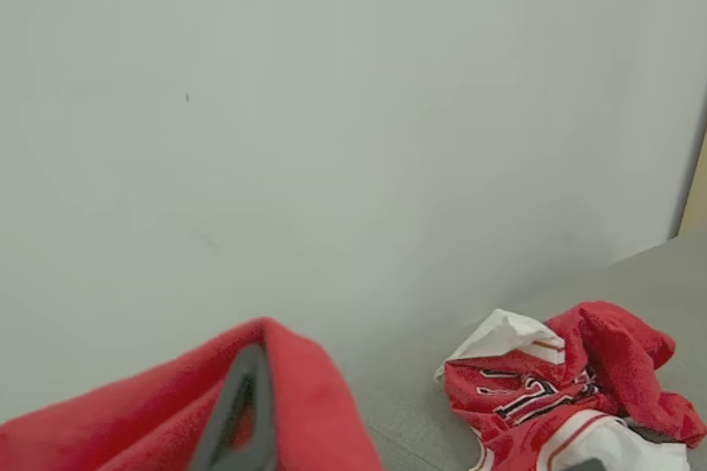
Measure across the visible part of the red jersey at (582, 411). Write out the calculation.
Real span ≈ 20.0 cm
Edges: (450, 406), (700, 416)
Apparent span = √((700 − 450)² + (416 − 406)²) = 250 px
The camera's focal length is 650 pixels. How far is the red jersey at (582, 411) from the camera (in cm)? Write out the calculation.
Depth = focal length × real span / apparent span = 650 × 20.0 / 250 = 52.0 cm
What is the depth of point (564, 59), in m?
1.103
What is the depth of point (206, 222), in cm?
76.7
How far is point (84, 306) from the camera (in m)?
0.703
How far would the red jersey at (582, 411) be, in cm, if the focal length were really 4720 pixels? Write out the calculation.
Depth = focal length × real span / apparent span = 4720 × 20.0 / 250 = 377.6 cm
